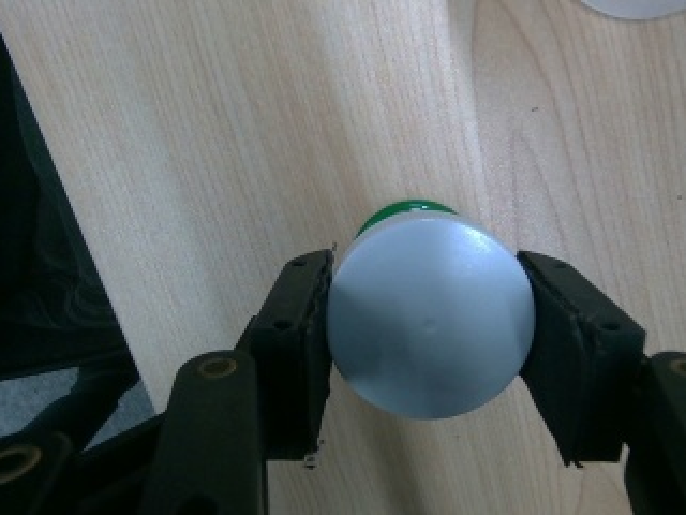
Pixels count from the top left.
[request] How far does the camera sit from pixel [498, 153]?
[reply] ~13.0 cm
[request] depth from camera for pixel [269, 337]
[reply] ~7.5 cm
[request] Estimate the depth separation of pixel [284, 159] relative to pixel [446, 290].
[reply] ~5.2 cm
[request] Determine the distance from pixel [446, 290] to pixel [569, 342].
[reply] ~2.3 cm
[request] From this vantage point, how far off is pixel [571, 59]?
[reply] ~12.3 cm
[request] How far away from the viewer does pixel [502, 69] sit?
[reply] ~12.6 cm
